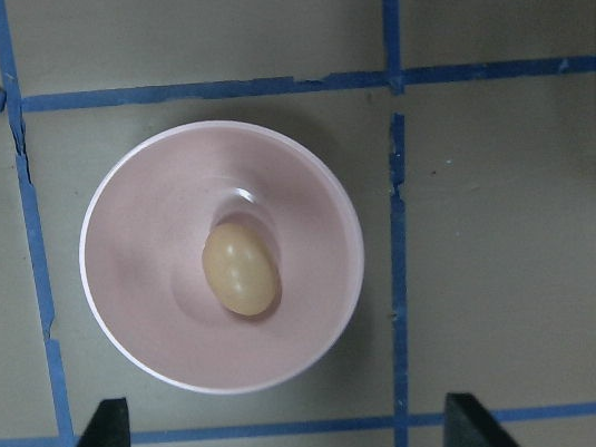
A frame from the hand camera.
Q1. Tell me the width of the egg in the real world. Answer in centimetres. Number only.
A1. 4.2

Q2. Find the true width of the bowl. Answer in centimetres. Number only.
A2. 15.0

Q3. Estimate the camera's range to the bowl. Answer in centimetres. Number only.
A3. 32.2

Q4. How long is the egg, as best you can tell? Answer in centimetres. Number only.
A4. 5.9

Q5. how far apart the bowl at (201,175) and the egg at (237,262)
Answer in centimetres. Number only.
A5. 6.0

